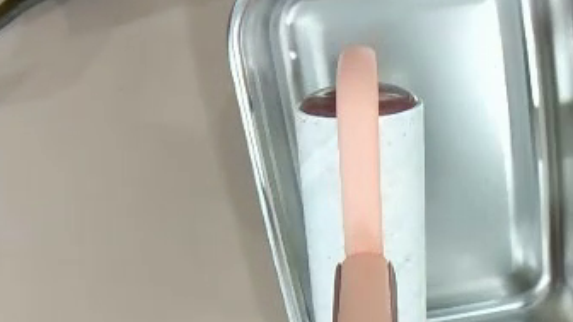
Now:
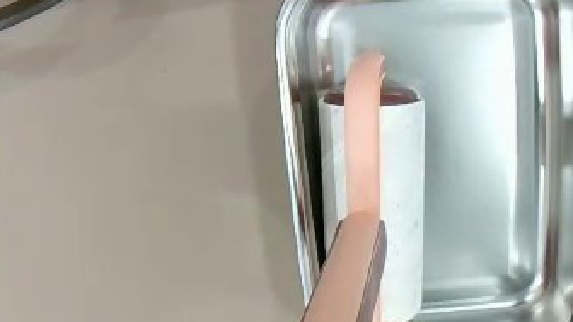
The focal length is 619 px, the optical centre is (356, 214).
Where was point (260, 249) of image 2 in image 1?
[243, 269]
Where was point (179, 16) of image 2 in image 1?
[132, 28]
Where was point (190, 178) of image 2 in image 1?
[161, 200]
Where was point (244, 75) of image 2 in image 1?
[207, 86]
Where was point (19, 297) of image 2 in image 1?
out of view
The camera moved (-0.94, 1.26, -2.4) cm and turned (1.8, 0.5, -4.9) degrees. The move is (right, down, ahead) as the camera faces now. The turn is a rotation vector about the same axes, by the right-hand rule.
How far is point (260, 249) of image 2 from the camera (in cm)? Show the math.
Match in image 1: (243, 269)
Lens distortion: small
Without the rotation = (243, 269) rotated by (-1.8, -0.5, 4.9) degrees = (232, 279)
Parallax in y = 279 - 249 = 30 px
Pixels from centre = 279 - 214 = 65 px
Depth = (focal length * move down - pixels from centre * move ahead) / parallax = (619 * 1.26 - 65 * (-2.4)) / 30 = (779.94 - (-156)) / 30 = 935.94 / 30 = 31.2 cm
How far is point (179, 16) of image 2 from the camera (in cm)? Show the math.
Match in image 1: (132, 28)
Lens distortion: too large to triangulate
Depth ~ 27.6 cm
